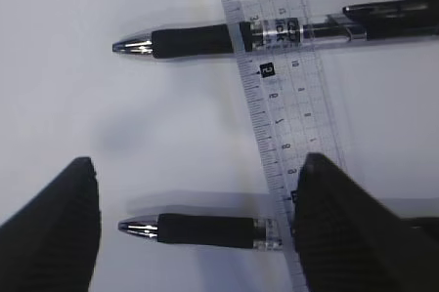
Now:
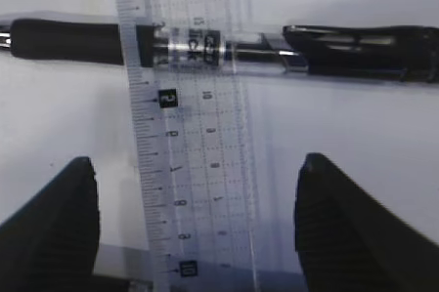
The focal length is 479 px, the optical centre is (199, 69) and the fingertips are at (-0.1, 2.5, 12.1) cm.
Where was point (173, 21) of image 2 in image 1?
[264, 14]
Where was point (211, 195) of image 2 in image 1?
[308, 138]
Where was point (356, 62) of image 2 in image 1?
[401, 25]
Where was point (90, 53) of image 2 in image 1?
[209, 46]
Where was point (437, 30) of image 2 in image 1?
out of view
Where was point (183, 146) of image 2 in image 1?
[283, 103]
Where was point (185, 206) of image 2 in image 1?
[289, 148]
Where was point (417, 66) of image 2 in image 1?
out of view
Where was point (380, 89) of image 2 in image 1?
[423, 45]
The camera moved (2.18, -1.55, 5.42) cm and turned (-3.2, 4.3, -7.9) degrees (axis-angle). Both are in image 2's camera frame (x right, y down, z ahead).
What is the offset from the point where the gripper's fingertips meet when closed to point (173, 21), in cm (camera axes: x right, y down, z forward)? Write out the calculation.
Same point in image 1: (264, 14)
Lens distortion: small
Without the rotation = (264, 14) rotated by (3.2, -4.3, 7.9) degrees = (237, -6)
Shift in x = 237 − 173 = 64 px
Pixels from centre = 237 − 199 = 38 px
Depth = (focal length × move right − pixels from centre × move ahead) / shift = (479 × 2.18 − 38 × 5.42) / 64 = (1044.22 − 205.96) / 64 = 838.26 / 64 = 13.1 cm
Right of the camera = (x − centre x) × depth / focal length = (173 − 199) × 13.1 / 479 = -0.7 cm
Down from the camera = (y − centre y) × depth / focal length = (21 − 69) × 13.1 / 479 = -1.3 cm
From the fingertips = (right, down, depth) − fingertips = (-0.7, -1.3, 13.1) − (-0.1, 2.5, 12.1) = (-0.6, -3.8, 1.0) cm
Between the fingers? no
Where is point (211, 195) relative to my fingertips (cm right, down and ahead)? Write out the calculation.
Same point in image 1: (308, 138)
Lens distortion: small
Without the rotation = (308, 138) rotated by (3.2, -4.3, 7.9) degrees = (262, 122)
Shift in y = 122 − 195 = -73 px
Pixels from centre = 122 − 69 = 53 px
Depth = (focal length × move down − pixels from centre × move ahead) / shift = (479 × (-1.55) − 53 × 5.42) / (-73) = (-742.45 − 287.26) / (-73) = -1029.71 / (-73) = 14.1 cm
Right of the camera = (x − centre x) × depth / focal length = (211 − 199) × 14.1 / 479 = 0.4 cm
Down from the camera = (y − centre y) × depth / focal length = (195 − 69) × 14.1 / 479 = 3.7 cm
From the fingertips = (right, down, depth) − fingertips = (0.4, 3.7, 14.1) − (-0.1, 2.5, 12.1) = (0.5, 1.2, 2.0) cm
Between the fingers? no
